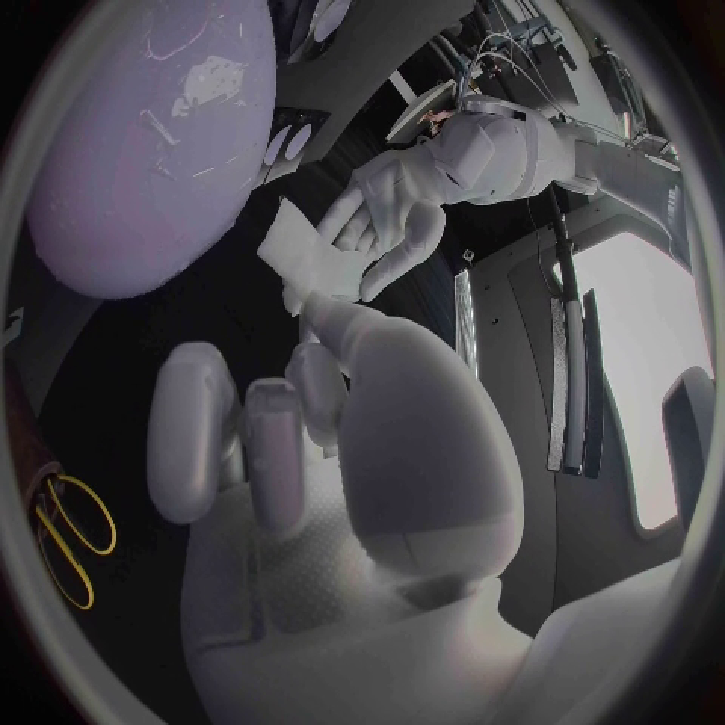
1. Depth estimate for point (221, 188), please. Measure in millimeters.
approx. 72 millimeters
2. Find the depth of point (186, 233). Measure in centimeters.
approx. 7.0 centimeters
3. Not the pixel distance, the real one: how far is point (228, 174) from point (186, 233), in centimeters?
approx. 3.1 centimeters
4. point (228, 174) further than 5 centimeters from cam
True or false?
true
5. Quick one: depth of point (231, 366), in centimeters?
approx. 54.6 centimeters
